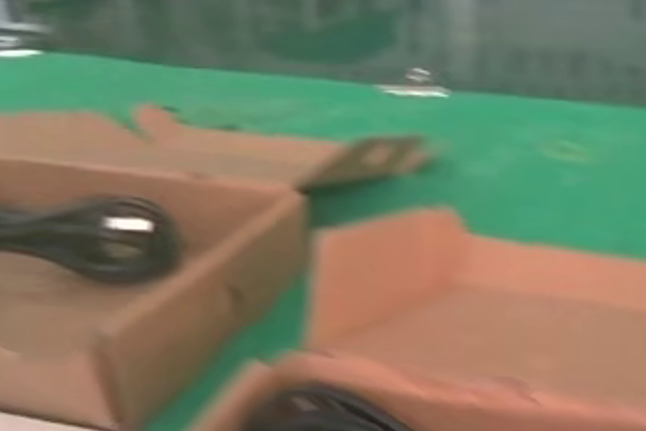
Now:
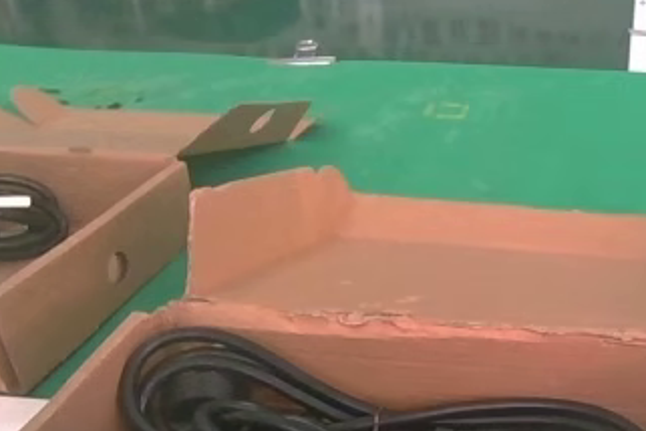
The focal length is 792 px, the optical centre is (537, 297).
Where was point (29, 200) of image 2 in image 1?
[146, 224]
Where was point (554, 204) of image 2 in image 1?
out of view
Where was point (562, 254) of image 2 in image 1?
out of view
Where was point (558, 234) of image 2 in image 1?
out of view
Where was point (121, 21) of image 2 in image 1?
[228, 38]
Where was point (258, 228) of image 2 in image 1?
[378, 273]
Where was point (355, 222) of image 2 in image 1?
[470, 267]
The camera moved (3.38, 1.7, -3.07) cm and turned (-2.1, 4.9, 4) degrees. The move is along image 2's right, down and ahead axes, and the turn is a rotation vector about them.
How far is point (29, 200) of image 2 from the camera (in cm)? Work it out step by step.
In image 1: (146, 224)
Lens distortion: too large to triangulate
Depth ≈ 48.1 cm
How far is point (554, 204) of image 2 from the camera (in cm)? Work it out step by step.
In image 1: out of view, so can't triangulate
Depth ≈ 55.0 cm
